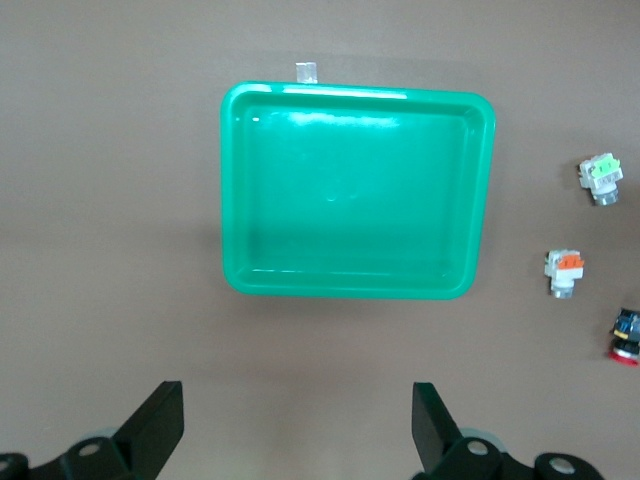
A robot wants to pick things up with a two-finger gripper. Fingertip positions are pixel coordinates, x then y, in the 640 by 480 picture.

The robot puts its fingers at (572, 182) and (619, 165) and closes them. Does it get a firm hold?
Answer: Yes

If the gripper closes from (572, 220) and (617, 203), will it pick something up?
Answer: No

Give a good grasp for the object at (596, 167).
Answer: [[569, 192], [625, 167]]

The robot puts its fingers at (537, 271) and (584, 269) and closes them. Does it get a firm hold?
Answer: Yes

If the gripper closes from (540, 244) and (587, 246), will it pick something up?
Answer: No

